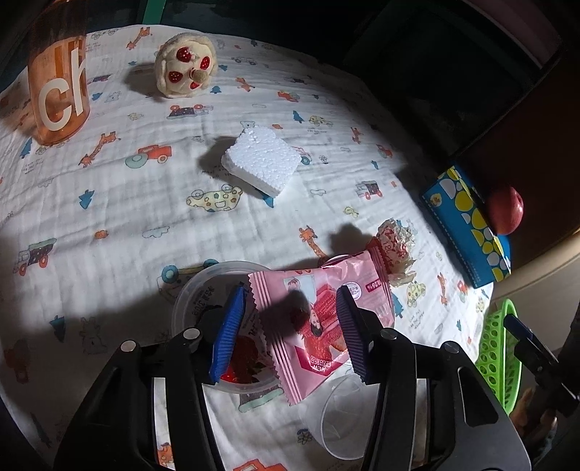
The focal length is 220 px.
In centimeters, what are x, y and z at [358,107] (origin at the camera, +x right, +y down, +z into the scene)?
(15.3, -29.1, 43.9)

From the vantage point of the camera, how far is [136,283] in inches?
4.79

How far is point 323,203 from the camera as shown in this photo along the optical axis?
0.23 m

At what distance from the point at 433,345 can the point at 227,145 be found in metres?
0.33

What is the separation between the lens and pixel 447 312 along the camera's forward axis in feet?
0.80

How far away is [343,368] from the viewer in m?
0.16

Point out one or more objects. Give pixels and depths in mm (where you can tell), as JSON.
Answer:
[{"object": "pink snack wrapper", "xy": [319, 308], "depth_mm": 138}, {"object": "white foam block", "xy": [261, 159], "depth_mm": 186}, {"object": "clear plastic cup", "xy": [340, 416]}, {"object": "clear round plastic container", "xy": [203, 290]}]

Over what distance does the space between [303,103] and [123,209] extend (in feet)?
1.03

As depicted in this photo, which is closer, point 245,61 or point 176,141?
point 176,141

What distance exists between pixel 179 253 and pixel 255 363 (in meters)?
0.09

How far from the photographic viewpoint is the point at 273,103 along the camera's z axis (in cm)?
29.1

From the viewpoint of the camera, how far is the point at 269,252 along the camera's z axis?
0.584 ft

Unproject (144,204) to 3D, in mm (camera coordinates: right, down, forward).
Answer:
(-116, -23, 147)

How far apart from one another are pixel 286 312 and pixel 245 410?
80mm

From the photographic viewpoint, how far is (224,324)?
84 millimetres

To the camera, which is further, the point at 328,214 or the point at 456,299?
the point at 456,299

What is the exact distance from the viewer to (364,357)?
71 mm

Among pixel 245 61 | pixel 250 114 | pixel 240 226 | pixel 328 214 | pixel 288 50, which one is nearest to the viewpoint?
pixel 240 226
